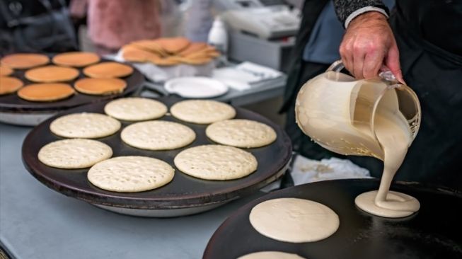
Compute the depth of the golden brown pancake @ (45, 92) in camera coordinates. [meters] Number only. 1.63
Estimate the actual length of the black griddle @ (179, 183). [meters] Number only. 0.43
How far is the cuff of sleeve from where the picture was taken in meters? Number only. 1.27
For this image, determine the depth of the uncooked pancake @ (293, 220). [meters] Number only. 1.17
